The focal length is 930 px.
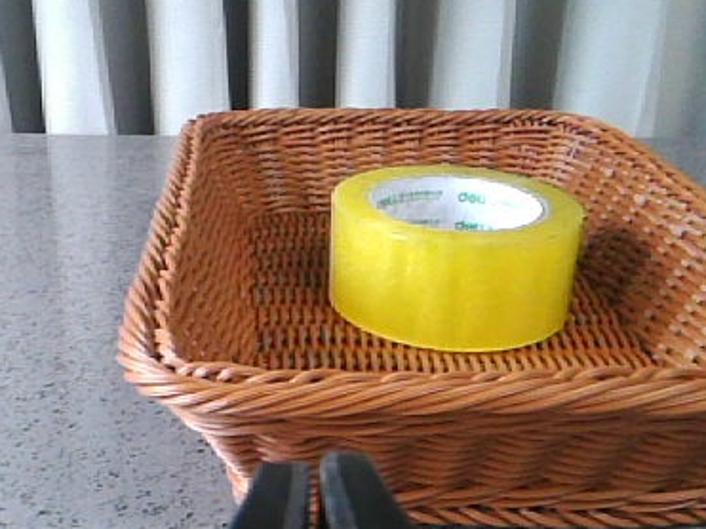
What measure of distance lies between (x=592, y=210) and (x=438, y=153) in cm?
10.1

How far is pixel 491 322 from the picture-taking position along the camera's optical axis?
389mm

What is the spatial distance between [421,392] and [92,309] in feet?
0.791

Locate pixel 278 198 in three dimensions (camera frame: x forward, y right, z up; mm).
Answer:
(549, -44, 39)

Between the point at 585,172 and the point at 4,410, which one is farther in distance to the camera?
the point at 585,172

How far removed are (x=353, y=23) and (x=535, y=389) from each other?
0.533 m

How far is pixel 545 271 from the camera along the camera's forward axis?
0.390 meters

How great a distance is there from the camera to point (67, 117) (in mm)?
750

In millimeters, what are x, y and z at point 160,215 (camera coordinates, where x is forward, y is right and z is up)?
(382, -79, 20)

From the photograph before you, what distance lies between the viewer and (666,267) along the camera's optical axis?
416mm

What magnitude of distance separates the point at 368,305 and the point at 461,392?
0.494 feet

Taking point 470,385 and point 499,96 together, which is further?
point 499,96

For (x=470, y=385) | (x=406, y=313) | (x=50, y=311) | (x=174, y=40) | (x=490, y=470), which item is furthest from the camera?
(x=174, y=40)

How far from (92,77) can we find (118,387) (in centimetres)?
42.2

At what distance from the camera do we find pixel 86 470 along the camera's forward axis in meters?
0.326

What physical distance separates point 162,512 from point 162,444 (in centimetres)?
4.0

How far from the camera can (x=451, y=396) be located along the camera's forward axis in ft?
0.838

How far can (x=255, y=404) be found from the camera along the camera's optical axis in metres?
0.246

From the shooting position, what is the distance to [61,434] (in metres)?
0.347

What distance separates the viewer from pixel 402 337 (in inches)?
15.72

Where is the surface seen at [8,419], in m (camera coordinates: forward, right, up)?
(0.356, -0.132, -0.060)

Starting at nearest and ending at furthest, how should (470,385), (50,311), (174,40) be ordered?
(470,385) → (50,311) → (174,40)

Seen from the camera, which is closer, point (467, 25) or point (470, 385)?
point (470, 385)
